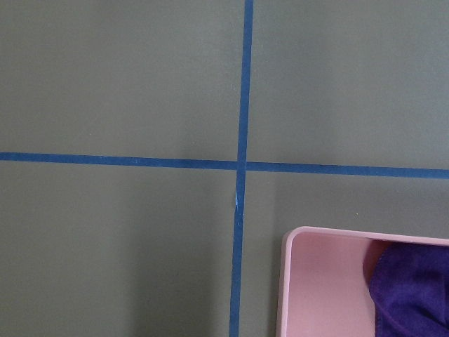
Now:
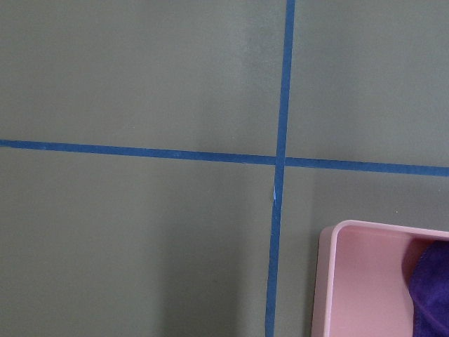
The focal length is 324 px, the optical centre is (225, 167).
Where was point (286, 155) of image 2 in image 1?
[247, 160]
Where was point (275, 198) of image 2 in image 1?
[237, 203]
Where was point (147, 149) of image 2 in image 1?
[105, 156]
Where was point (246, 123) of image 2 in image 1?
[206, 127]
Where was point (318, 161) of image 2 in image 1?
[279, 165]
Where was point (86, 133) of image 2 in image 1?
[40, 141]
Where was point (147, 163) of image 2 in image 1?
[105, 171]
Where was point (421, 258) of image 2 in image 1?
[380, 259]
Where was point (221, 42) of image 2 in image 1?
[179, 45]
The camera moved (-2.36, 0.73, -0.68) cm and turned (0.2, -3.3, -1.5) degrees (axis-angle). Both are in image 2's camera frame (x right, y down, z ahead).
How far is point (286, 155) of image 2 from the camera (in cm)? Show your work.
Same point in image 1: (247, 160)
Lens distortion: small
Without the rotation = (247, 160) rotated by (-0.2, 3.3, 1.5) degrees = (266, 162)
Shift in x = 266 - 286 = -20 px
Pixels from centre = 266 - 225 = 41 px
Depth = (focal length * move right - pixels from centre * move ahead) / shift = (324 * (-2.36) - 41 * (-0.68)) / (-20) = (-764.64 - (-27.88)) / (-20) = -736.76 / (-20) = 36.8 cm
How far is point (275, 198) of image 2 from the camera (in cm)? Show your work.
Same point in image 1: (237, 203)
Lens distortion: small
Without the rotation = (237, 203) rotated by (-0.2, 3.3, 1.5) degrees = (255, 205)
Shift in x = 255 - 275 = -20 px
Pixels from centre = 255 - 225 = 30 px
Depth = (focal length * move right - pixels from centre * move ahead) / shift = (324 * (-2.36) - 30 * (-0.68)) / (-20) = (-764.64 - (-20.4)) / (-20) = -744.24 / (-20) = 37.2 cm
